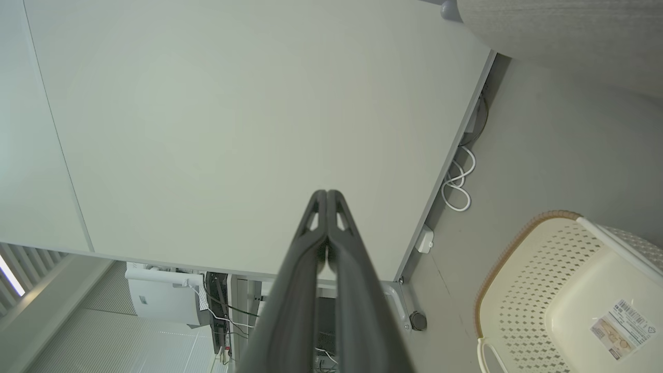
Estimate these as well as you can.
what is distance of the spot at pixel (81, 137) to the camera
I need it in centimeters. Number only. 69.5
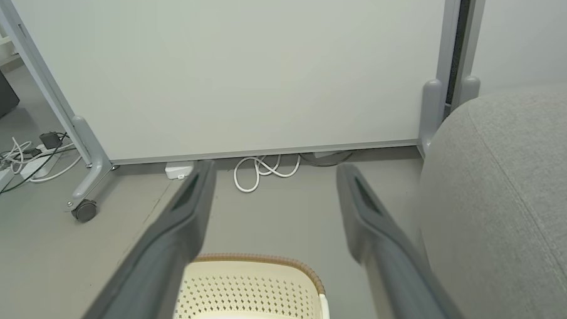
what is distance of the spot at pixel (517, 123) to the camera
I need it in centimeters. Number only. 34.3
